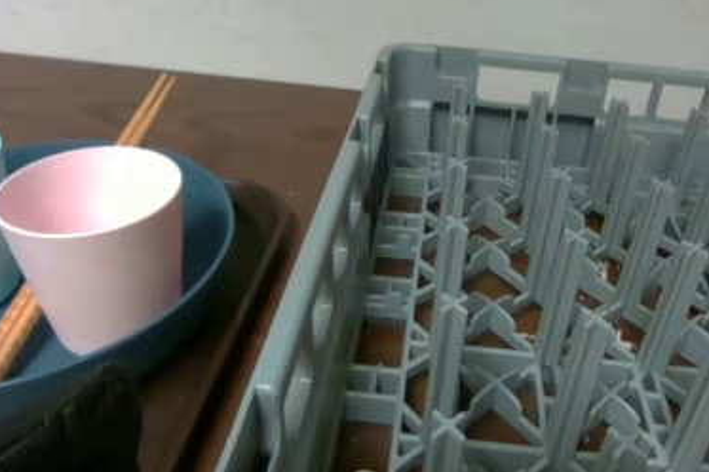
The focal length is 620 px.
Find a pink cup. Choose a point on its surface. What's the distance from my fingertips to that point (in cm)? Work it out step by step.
Where the fingertips would meet: pixel (430, 414), depth ≈ 9.5 cm
Pink cup: pixel (88, 208), depth ≈ 30.6 cm
Forward = object depth − fingertip depth = 30.6 − 9.5 = 21.1 cm
Right of the fingertips ≈ -17.1 cm
Down from the fingertips ≈ -2.4 cm
Total distance = √(forward² + right² + down²) = √(21.1² + (-17.1)² + (-2.4)²) = 27.3 cm
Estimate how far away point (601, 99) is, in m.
0.45
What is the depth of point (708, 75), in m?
0.45
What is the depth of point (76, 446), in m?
0.08
